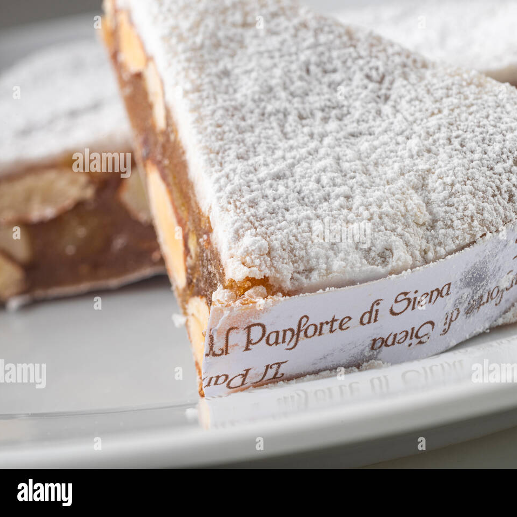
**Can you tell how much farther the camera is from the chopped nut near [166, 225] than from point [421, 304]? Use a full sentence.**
The distance from the camera to the chopped nut near [166, 225] minus the distance to point [421, 304] comes out to 0.040 metres.

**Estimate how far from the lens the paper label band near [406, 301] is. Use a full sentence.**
Relative to the camera, the paper label band near [406, 301] sits at a depth of 0.149 metres.

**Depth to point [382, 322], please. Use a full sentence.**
The distance from the camera to point [382, 322] is 0.149 metres.

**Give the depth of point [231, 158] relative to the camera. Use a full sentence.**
The range from the camera to point [231, 158] is 0.160 metres.

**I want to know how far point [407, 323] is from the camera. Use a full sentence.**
The camera sees point [407, 323] at a depth of 0.151 metres.

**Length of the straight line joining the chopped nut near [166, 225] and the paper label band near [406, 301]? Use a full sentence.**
The chopped nut near [166, 225] and the paper label band near [406, 301] sit about 0.058 metres from each other.

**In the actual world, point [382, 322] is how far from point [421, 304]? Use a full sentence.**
The 3D distance between point [382, 322] and point [421, 304] comes to 0.006 metres.

